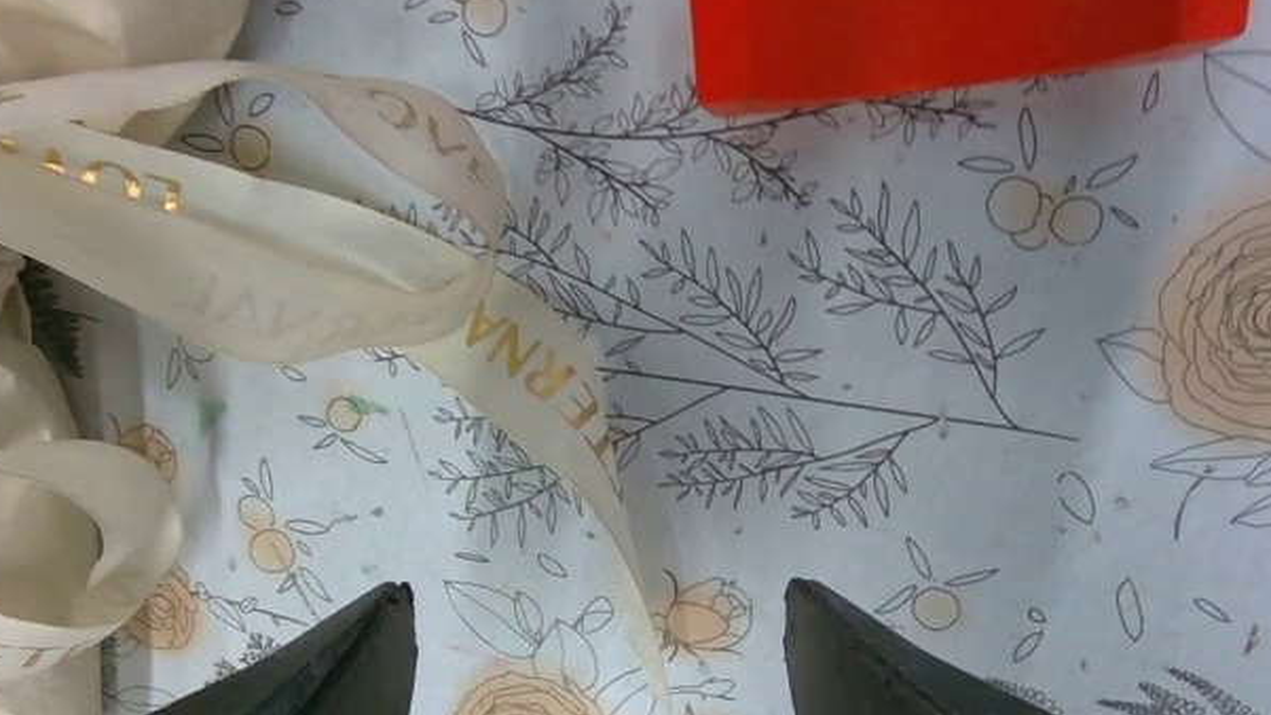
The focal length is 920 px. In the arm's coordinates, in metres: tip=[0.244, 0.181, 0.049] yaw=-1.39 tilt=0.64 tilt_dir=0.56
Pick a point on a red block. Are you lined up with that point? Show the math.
Red block: at (821, 37)
Going straight down, the gripper lands at: (658, 518)
Error right in the picture ≈ 0.029 m
Error up in the picture ≈ 0.087 m
Picture right, in the arm's axes = (cos(yaw), sin(yaw)) = (cos(-1.39), sin(-1.39)) = (0.180, -0.984)
Picture up, in the arm's axes = (-sin(yaw), cos(yaw)) = (0.984, 0.180)
Move = error right × picture right + error up × picture up = 0.029 × (0.180, -0.984) + 0.087 × (0.984, 0.180) = (0.091, -0.013) m
New position = tip + move = (0.244, 0.181) + (0.091, -0.013) = (0.335, 0.168) m
Distance to move = √(0.091² + (-0.013)²) = 0.092 m
Lined up (within 0.02 m)? 0.092 ≥ 0.02, so no
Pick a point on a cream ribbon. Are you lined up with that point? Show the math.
Cream ribbon: at (286, 278)
Going straight down, the gripper lands at: (658, 518)
Error right in the picture ≈ -0.074 m
Error up in the picture ≈ 0.049 m
Picture right, in the arm's axes = (cos(yaw), sin(yaw)) = (cos(-1.39), sin(-1.39)) = (0.180, -0.984)
Picture up, in the arm's axes = (-sin(yaw), cos(yaw)) = (0.984, 0.180)
Move = error right × picture right + error up × picture up = -0.074 × (0.180, -0.984) + 0.049 × (0.984, 0.180) = (0.035, 0.082) m
New position = tip + move = (0.244, 0.181) + (0.035, 0.082) = (0.279, 0.263) m
Distance to move = √(0.035² + 0.082²) = 0.089 m
Lined up (within 0.02 m)? 0.089 ≥ 0.02, so no
